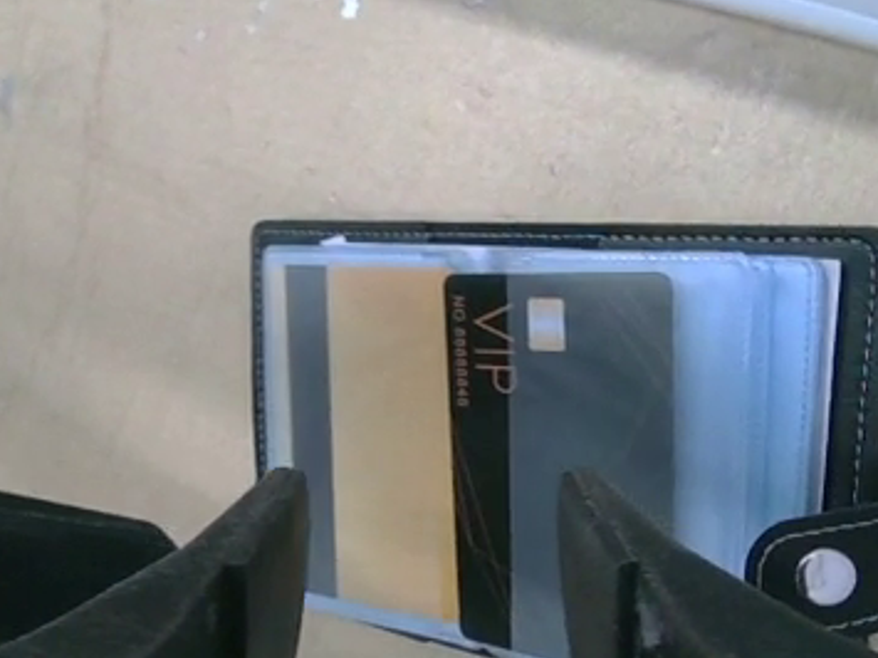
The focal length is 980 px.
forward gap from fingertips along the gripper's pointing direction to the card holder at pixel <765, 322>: 4.0 centimetres
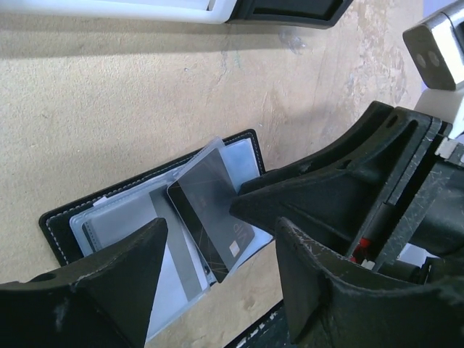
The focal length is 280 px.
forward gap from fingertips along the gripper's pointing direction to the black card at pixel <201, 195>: 3.9 centimetres
